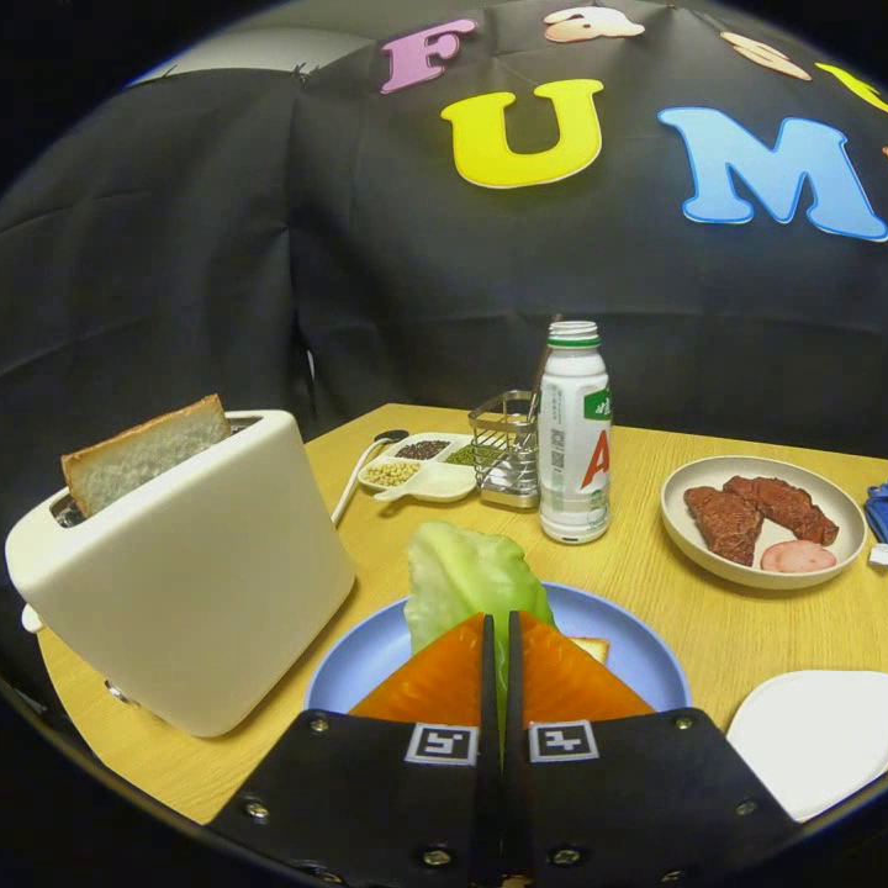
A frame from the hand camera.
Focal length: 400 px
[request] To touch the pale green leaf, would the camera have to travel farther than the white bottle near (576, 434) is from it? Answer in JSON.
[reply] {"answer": "no"}
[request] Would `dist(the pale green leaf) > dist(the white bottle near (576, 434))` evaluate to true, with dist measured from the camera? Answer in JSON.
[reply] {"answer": "no"}
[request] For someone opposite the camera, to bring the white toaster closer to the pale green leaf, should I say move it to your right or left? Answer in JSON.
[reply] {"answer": "left"}
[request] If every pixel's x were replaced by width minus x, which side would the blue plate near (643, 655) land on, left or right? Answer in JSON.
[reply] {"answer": "left"}
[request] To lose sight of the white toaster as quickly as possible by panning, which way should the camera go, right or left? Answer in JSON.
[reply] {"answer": "right"}
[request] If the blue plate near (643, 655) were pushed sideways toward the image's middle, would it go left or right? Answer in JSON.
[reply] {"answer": "left"}
